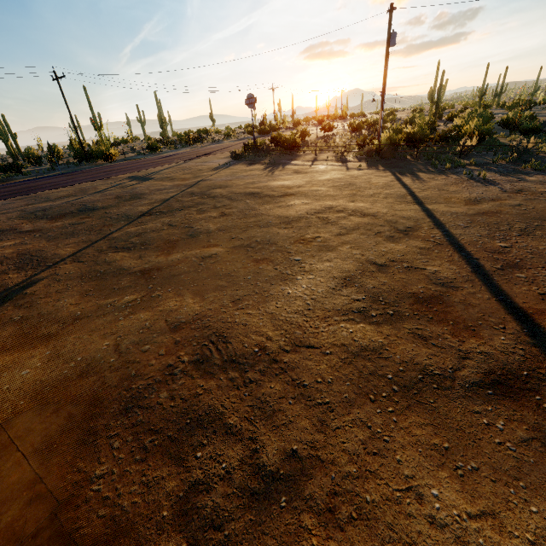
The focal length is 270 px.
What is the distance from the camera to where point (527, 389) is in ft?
10.9

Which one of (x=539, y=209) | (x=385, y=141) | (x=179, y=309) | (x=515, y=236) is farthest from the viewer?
(x=385, y=141)

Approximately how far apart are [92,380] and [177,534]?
248 centimetres

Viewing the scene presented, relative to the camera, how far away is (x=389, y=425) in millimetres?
3057

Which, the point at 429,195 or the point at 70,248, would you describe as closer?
the point at 70,248

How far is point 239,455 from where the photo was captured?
2898 millimetres

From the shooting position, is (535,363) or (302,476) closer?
(302,476)

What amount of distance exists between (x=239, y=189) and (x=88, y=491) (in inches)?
483

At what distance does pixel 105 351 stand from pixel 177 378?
1.56 m

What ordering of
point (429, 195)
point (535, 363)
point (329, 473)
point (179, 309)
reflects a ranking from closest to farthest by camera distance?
point (329, 473)
point (535, 363)
point (179, 309)
point (429, 195)

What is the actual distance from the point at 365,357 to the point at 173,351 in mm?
2948

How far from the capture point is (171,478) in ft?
9.14

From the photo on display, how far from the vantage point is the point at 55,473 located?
2.91 meters

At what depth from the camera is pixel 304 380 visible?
3.66m

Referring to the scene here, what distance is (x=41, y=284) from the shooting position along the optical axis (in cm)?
672

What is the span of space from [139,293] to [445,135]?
1002 inches

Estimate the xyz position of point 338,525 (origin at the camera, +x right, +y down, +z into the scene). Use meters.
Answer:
(0.56, 2.16, 2.33)

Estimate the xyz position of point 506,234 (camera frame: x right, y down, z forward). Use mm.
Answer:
(6110, -1016, 7148)

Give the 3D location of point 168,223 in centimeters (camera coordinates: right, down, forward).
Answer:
(-380, -179, 994)

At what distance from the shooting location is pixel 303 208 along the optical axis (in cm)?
1017

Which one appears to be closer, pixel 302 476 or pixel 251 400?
pixel 302 476

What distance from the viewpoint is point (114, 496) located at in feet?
8.84

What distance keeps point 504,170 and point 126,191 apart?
1932 centimetres
